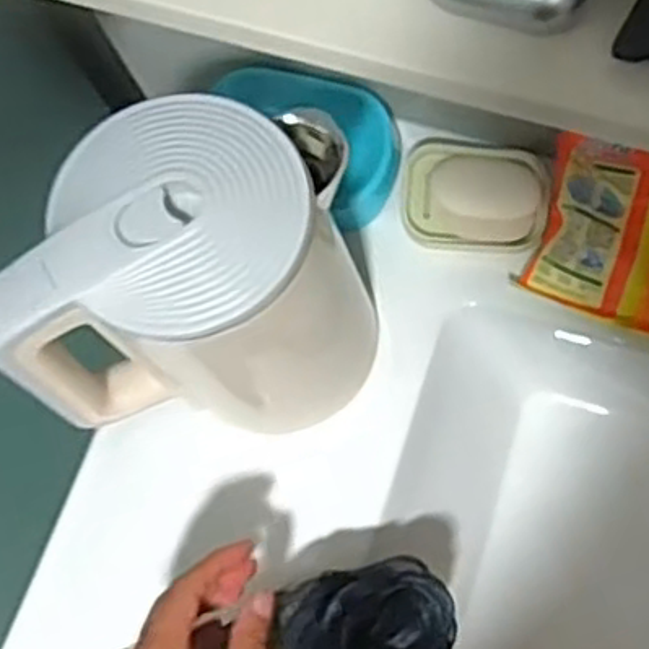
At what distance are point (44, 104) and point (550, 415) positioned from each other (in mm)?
457

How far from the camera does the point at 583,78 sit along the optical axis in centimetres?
38.7

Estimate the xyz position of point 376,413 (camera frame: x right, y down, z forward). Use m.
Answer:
(0.039, 0.064, 0.698)

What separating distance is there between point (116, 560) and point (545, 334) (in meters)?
0.349

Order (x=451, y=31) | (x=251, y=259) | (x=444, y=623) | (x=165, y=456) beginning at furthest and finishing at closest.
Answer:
(x=165, y=456), (x=444, y=623), (x=251, y=259), (x=451, y=31)

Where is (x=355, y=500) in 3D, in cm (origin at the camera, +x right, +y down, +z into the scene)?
(2.3, 12.1, 67.6)

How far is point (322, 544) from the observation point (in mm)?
665

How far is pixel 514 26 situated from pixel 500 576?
0.491m

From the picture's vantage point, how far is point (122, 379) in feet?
2.079

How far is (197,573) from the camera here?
1.828ft

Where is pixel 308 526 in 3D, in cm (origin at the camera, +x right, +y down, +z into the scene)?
(-0.8, 13.7, 67.4)

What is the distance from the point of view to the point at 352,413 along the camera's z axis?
27.68 inches

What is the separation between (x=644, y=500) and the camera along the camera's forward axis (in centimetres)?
73.0

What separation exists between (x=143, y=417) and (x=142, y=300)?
234 mm

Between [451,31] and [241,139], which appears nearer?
[451,31]

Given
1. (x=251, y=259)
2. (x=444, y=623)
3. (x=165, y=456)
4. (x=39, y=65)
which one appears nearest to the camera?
(x=251, y=259)

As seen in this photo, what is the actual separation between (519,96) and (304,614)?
13.73 inches

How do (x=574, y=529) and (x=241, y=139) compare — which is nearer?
(x=241, y=139)

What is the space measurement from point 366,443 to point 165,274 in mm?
253

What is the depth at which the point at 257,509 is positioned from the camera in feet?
2.229

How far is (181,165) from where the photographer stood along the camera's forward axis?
0.495m

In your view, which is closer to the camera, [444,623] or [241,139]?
[241,139]

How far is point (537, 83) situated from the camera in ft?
1.282
